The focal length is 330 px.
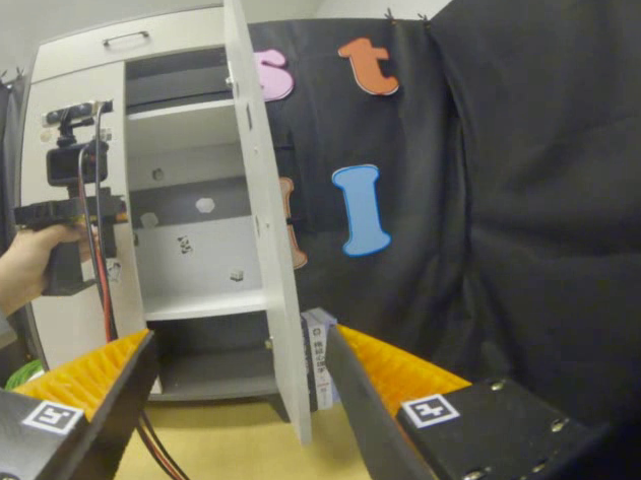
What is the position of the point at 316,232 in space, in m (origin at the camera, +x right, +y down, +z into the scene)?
(-0.011, -0.023, 0.959)

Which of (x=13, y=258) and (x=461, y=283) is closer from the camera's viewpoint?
(x=13, y=258)

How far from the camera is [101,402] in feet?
0.247

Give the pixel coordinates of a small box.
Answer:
(318,362)

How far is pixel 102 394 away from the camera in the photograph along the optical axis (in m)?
0.080

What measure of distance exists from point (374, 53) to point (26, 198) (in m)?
1.117

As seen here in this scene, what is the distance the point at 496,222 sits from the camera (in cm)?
91.2

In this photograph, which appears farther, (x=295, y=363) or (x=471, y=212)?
(x=471, y=212)

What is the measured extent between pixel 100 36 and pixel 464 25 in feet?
3.625

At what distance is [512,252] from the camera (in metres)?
0.870

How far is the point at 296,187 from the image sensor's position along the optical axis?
0.937 meters

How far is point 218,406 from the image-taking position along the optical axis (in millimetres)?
671

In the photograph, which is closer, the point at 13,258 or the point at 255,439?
the point at 13,258

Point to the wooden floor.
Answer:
(256,476)

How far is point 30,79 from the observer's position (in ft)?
1.247

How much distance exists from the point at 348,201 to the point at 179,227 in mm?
492

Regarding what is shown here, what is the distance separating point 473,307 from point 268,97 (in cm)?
104.6

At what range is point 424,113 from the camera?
940 millimetres

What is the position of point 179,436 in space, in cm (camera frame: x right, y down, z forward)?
(-25.2, 49.0, 52.2)
